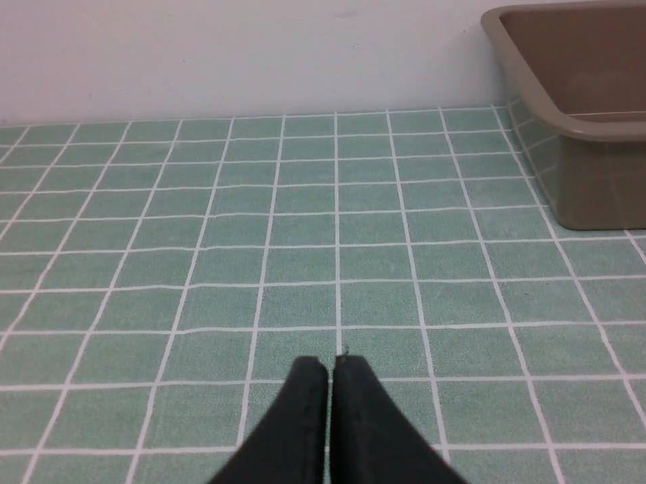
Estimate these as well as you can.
The distance between the lens and the point at column 282, row 209 is 44.5 cm.
Of the point at column 518, row 462 and the point at column 65, row 97, the camera is closer to the point at column 518, row 462.
Measured point to point, the point at column 369, row 64 and the point at column 65, row 97 are 27.8 cm apart.
With the point at column 513, row 304 set to zero depth, the point at column 369, row 64 sits at 18.8 cm.
Comparing how far the point at column 10, row 196 and the point at column 375, row 117 are from the camera, the farther is the point at column 375, row 117.
